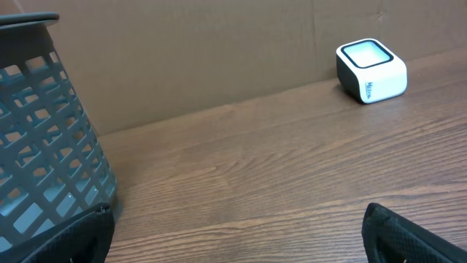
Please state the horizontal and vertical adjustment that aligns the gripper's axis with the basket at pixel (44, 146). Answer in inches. 7.7 in left; 1.9 in down
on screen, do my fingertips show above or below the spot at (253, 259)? above
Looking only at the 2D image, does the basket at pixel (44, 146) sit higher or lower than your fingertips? higher
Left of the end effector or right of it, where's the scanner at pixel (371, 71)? right
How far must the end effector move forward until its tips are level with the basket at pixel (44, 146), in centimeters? 13.9 cm
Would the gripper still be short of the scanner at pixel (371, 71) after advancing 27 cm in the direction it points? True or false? true
